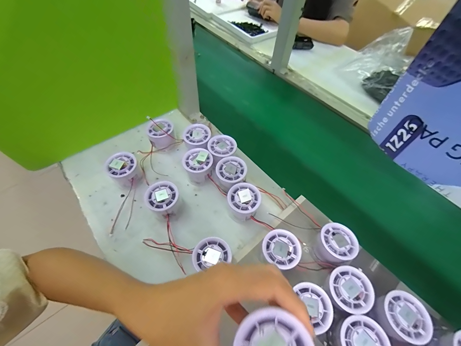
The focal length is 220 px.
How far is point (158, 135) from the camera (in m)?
0.453
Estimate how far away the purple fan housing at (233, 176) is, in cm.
42.5
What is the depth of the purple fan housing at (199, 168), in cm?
43.5
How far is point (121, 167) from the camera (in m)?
0.394
